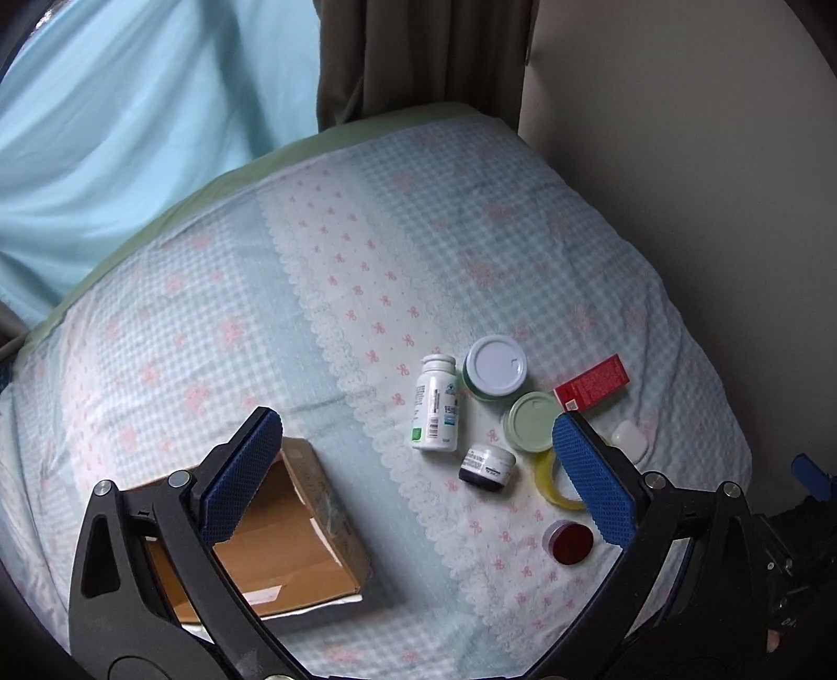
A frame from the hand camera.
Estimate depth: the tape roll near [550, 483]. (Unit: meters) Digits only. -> 0.311
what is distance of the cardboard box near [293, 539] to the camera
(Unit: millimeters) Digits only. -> 293
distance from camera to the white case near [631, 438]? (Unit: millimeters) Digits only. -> 330
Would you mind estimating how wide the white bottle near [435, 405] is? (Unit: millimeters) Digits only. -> 47
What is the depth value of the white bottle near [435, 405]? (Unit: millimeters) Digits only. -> 325
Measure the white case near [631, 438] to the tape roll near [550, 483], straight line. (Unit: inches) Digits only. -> 5.2
